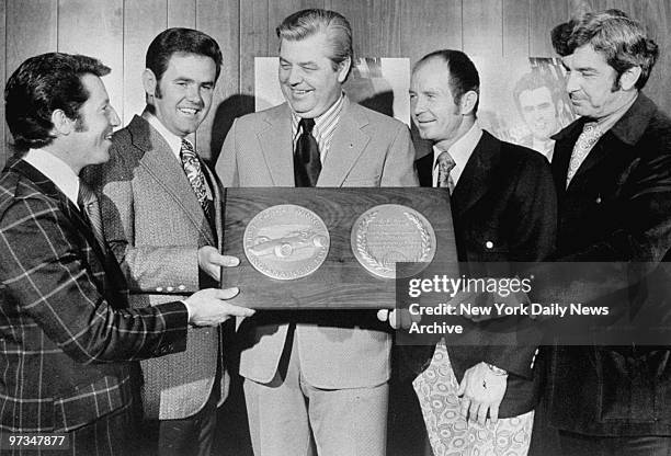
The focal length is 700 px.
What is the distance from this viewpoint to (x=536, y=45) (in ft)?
5.91

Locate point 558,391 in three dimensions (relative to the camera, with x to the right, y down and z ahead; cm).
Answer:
(55, 41, 175)

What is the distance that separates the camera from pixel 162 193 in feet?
5.34

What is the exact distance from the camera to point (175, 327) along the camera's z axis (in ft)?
4.92

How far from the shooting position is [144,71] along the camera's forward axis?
68.4 inches

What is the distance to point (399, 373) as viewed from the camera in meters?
1.70

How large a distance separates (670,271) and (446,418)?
66cm

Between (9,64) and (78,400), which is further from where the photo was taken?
(9,64)

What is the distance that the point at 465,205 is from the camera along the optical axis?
5.58 feet

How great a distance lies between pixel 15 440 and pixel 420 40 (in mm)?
1305

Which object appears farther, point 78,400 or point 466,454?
point 466,454

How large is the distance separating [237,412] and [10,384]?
533 mm

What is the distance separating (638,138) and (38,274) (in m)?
1.40

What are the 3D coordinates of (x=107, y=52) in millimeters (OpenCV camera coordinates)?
(-567, -438, 1753)

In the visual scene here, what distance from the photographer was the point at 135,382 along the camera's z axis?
5.31 feet

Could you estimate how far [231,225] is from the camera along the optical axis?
1593mm

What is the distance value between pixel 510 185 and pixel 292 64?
60 centimetres

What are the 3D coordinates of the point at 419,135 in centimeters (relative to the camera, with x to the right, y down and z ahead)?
(21, -23, 172)

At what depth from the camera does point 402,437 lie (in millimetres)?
1730

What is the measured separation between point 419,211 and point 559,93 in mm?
508

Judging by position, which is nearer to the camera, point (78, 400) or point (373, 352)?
point (78, 400)
